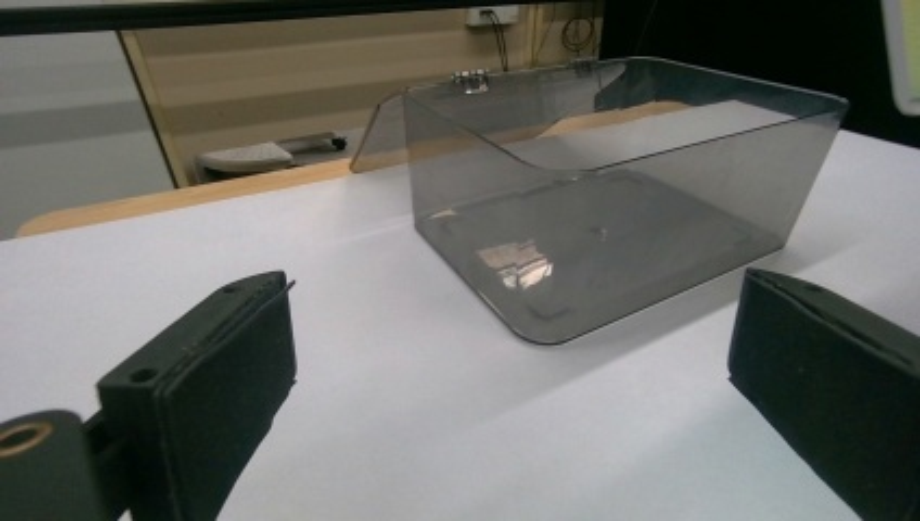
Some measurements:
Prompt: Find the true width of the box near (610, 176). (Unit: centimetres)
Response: 25.2

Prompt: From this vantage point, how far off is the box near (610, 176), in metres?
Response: 0.197

